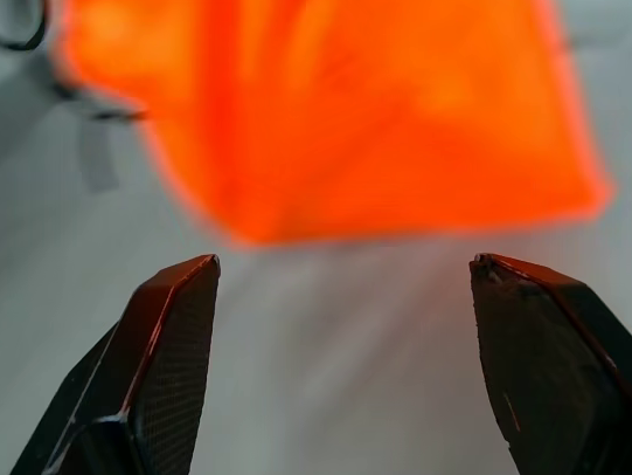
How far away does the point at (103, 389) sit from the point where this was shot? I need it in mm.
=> The estimated depth of the point at (103, 389) from the camera is 60 mm.
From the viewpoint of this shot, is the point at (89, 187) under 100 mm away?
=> no
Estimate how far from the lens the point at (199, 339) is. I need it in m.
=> In this image, the depth of the point at (199, 339) is roughly 0.085 m.
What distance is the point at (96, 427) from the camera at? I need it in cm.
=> The point at (96, 427) has a depth from the camera of 5.6 cm.
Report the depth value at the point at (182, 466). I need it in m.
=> Looking through the camera, the point at (182, 466) is about 0.073 m away.
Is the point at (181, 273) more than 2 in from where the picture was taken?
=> yes
